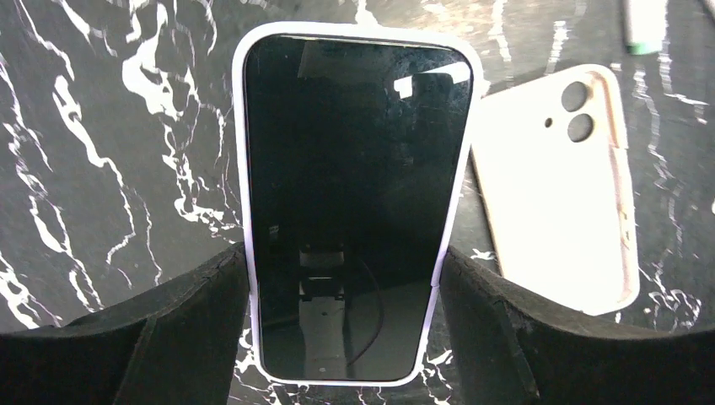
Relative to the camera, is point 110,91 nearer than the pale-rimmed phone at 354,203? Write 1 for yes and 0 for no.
0

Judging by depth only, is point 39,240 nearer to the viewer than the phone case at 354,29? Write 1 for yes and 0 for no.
0

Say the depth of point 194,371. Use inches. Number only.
4

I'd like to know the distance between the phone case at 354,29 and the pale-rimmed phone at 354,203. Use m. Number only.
0.05

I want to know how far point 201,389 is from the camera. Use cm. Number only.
9

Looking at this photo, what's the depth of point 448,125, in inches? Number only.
4

